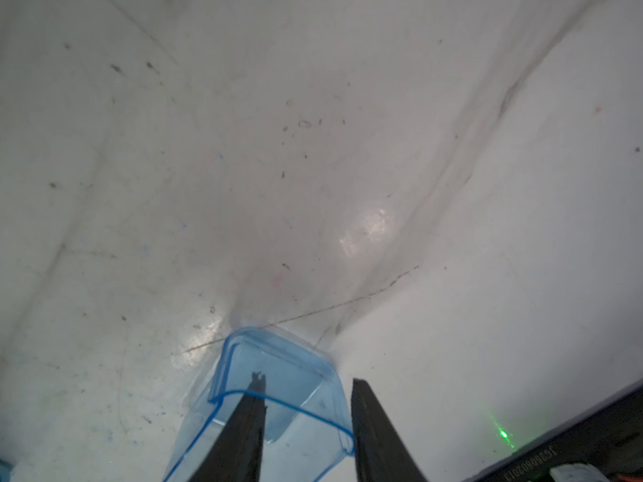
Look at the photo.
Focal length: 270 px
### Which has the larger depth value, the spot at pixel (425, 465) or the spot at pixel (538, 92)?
spot at pixel (425, 465)

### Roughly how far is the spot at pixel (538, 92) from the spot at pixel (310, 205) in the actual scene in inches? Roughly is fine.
4

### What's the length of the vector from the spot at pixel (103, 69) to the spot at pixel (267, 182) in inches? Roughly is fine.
2

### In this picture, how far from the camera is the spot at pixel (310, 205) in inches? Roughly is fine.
4

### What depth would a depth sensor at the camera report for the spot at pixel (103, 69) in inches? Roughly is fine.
3

